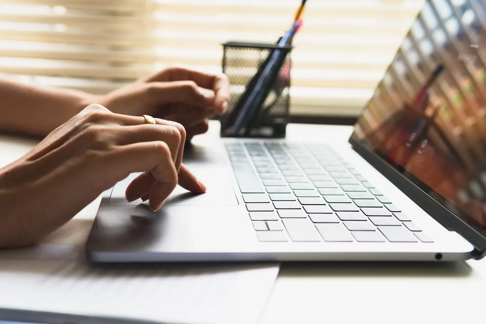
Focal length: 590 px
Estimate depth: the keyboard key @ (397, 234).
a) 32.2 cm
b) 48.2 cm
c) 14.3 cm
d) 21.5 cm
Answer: a
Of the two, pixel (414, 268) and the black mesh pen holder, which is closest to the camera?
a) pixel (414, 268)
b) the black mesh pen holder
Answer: a
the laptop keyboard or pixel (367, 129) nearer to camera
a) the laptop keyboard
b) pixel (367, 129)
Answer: a
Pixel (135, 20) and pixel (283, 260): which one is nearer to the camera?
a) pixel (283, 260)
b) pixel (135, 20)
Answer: a
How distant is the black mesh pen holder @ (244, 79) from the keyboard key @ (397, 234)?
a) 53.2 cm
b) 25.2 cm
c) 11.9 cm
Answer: b
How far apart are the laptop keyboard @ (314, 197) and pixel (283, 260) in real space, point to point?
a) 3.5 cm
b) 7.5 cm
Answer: b
